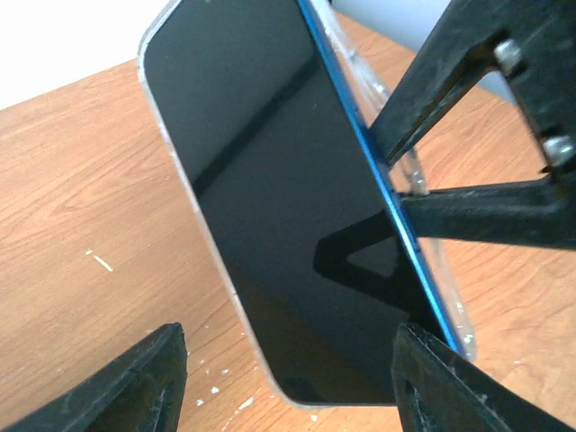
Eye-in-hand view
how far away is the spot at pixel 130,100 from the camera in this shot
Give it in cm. 43.3cm
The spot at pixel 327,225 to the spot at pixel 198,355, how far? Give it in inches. 7.9in
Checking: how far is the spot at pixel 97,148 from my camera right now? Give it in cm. 38.4cm
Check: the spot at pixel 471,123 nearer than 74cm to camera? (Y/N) Y
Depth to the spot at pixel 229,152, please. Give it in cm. 12.4cm
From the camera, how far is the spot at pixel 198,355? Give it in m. 0.262m
